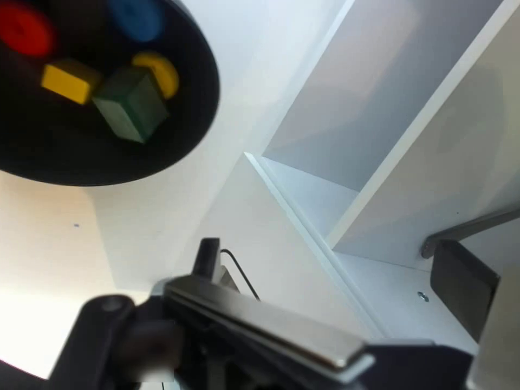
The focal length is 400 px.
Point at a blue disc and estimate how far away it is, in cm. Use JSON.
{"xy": [137, 15], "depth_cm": 27.1}
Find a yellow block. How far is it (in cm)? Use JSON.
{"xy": [70, 79], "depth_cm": 27.0}
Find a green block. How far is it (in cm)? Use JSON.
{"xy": [128, 99], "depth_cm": 27.0}
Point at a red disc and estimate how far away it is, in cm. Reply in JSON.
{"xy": [21, 26], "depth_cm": 25.9}
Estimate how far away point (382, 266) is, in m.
0.266
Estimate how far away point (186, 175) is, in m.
0.398
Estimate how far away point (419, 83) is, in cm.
34.0
